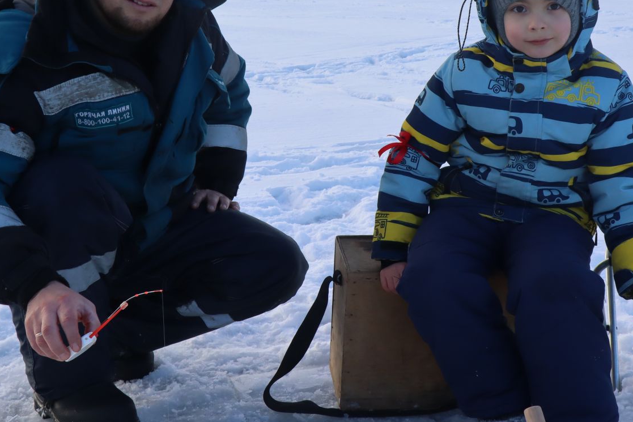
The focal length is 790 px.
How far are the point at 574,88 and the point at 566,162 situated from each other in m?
0.20

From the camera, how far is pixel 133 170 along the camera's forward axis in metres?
2.11

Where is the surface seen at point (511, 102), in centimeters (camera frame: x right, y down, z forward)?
(51, -29, 208)

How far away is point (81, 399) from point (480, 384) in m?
0.96

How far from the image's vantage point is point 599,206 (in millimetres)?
2058

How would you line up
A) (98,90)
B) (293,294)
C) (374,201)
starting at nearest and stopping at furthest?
(98,90) < (293,294) < (374,201)

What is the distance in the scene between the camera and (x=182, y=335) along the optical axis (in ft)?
7.63

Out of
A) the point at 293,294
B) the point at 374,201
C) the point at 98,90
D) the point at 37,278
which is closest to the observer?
the point at 37,278

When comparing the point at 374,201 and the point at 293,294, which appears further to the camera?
the point at 374,201

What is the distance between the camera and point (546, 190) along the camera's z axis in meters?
2.08

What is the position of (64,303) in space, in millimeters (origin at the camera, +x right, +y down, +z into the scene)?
(-494, 182, 1562)

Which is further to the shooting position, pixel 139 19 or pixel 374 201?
pixel 374 201

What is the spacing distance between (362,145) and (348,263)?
2.90 metres

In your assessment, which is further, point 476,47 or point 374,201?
point 374,201

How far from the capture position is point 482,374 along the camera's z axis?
6.10 ft

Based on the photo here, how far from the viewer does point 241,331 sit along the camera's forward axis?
264 centimetres

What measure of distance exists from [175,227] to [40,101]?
0.56 meters

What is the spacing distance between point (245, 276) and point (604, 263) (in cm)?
96

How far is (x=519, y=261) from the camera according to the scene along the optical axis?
192 cm

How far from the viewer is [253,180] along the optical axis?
14.0 ft

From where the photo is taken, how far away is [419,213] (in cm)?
216

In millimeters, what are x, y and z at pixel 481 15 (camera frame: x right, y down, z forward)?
(482, -571, 2293)

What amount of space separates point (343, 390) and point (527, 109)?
877mm
